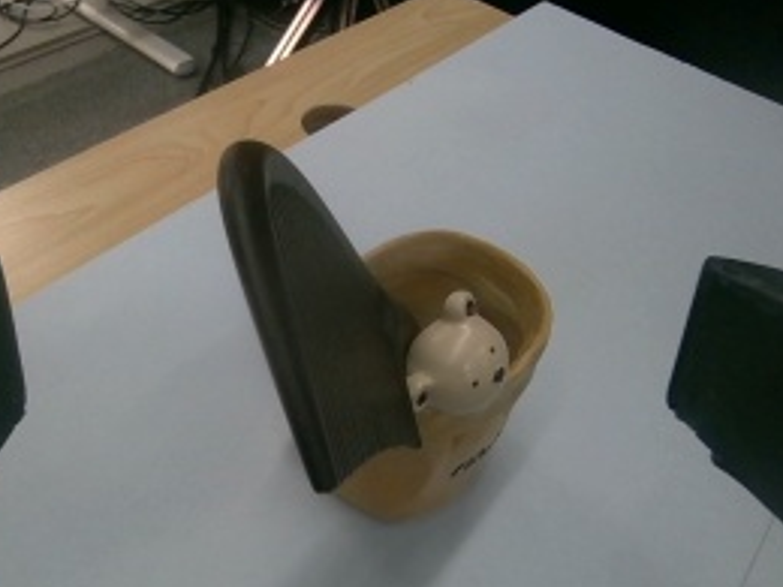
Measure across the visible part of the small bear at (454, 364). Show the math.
True span ≈ 2.5 cm
Edge pixels: (422, 332), (488, 398)
Span in the image = √((488 - 422)² + (398 - 332)²) = 93 px
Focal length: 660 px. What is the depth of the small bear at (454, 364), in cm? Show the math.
Depth = focal length × true span / span in the image = 660 × 2.5 / 93 = 17.7 cm
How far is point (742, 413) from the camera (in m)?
0.075
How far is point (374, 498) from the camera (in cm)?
23.3
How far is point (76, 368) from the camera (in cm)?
27.9
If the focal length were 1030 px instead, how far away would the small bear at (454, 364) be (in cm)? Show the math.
Depth = focal length × true span / span in the image = 1030 × 2.5 / 93 = 27.7 cm
